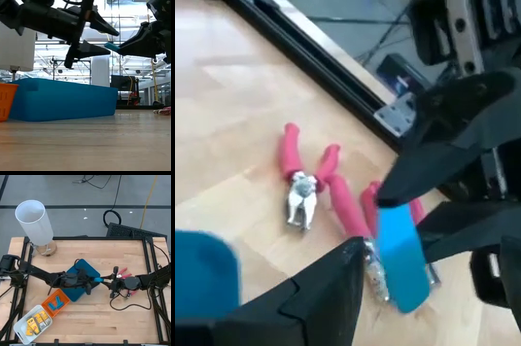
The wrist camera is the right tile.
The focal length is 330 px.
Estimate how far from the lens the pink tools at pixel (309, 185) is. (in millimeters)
315 millimetres

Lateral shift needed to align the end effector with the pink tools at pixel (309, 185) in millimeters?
left by 96 millimetres

